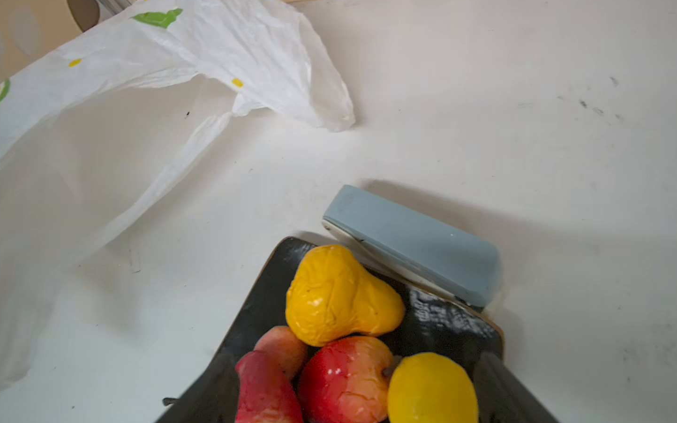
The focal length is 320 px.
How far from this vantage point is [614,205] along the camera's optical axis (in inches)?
9.30

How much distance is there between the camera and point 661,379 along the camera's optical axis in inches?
7.45

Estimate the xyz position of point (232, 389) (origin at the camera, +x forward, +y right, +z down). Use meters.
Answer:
(0.097, -0.030, 0.048)

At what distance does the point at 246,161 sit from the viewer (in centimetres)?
38.8

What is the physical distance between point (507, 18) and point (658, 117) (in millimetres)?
190

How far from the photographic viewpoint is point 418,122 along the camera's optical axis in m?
0.331

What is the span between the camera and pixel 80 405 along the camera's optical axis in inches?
12.53

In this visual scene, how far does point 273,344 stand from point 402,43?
0.358m

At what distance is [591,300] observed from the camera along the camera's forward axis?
0.217 meters

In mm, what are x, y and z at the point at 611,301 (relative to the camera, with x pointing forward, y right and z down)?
(213, 190, 58)

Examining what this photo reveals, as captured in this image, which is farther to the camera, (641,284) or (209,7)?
(209,7)

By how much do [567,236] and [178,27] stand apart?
1.278 ft

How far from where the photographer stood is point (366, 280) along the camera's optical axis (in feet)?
0.729

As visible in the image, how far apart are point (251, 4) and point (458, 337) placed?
1.127 feet

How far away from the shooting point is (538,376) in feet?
0.689

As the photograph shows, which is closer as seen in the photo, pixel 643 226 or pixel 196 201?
pixel 643 226

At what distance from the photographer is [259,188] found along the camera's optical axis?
36.3cm

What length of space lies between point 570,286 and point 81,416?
43.1 cm

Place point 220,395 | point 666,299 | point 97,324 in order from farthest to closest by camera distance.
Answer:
1. point 97,324
2. point 666,299
3. point 220,395

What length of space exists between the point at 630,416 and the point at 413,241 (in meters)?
0.160

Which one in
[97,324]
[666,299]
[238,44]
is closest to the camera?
[666,299]

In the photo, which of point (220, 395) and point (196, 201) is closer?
point (220, 395)

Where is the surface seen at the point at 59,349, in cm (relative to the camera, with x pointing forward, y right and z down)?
(35.6, -29.1, 13.4)
